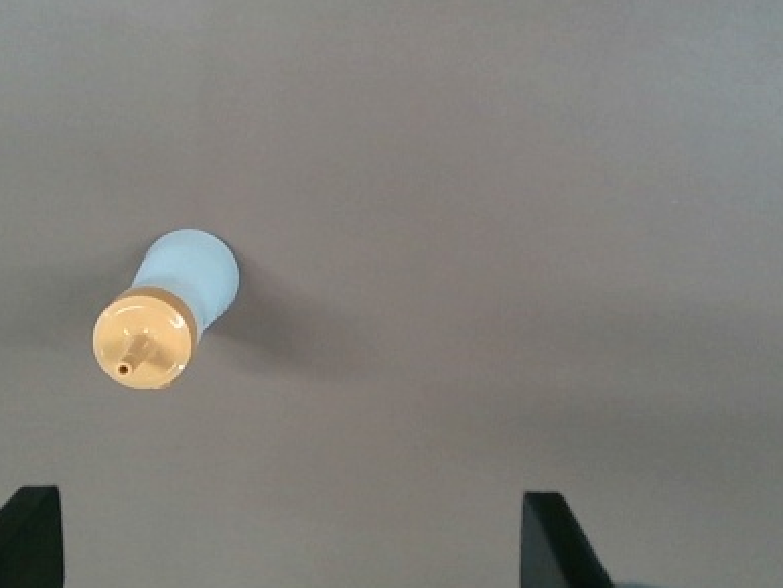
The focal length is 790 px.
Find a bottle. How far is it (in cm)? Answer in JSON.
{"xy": [149, 331], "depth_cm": 41.6}
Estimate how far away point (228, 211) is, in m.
0.57
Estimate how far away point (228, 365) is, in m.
0.59
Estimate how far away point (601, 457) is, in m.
0.59
